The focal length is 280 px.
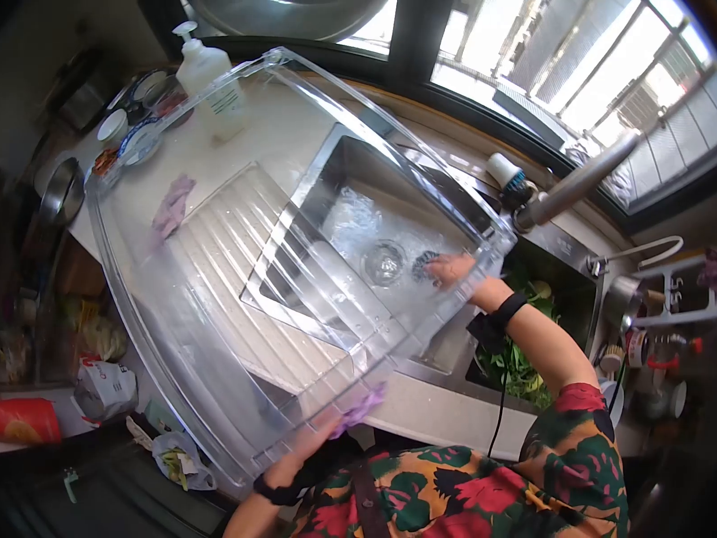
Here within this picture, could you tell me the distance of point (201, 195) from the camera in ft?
1.575

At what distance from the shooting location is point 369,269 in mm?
603

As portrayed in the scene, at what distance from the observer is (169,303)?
42.7 centimetres

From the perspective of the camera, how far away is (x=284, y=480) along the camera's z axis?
0.287 meters

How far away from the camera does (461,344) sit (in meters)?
0.482

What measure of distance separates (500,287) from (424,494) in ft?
0.970

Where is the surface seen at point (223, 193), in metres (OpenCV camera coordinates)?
(-0.267, -0.150, 0.484)

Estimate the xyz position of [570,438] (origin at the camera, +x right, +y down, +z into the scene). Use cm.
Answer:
(21.7, 17.1, 17.4)

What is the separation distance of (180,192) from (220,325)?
0.298 metres

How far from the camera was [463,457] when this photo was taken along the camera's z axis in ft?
0.854

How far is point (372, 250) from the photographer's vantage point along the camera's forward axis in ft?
2.031

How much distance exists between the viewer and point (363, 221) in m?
0.647

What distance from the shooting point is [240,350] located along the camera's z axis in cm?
42.2

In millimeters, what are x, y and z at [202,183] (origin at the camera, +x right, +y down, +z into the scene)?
(-325, -180, 488)

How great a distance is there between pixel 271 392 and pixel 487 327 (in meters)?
0.358

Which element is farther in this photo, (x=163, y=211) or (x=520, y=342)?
(x=163, y=211)

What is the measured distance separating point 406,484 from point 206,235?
513 millimetres

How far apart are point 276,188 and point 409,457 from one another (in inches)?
19.60

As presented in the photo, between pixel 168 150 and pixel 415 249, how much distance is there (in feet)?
2.099
